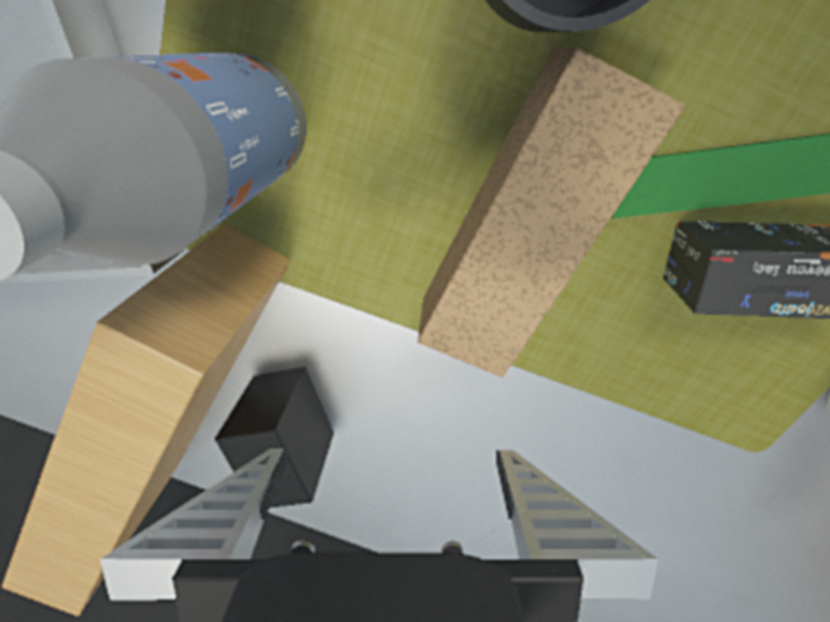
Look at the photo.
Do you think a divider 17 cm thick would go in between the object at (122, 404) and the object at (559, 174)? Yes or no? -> No
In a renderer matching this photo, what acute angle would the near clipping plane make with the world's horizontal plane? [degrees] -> 30
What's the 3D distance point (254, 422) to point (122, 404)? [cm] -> 10
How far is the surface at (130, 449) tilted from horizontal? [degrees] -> 0
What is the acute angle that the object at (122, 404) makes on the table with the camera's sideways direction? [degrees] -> 58
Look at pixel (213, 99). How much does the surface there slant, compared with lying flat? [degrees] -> 90
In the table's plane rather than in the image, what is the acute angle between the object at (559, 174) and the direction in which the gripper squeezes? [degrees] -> 66
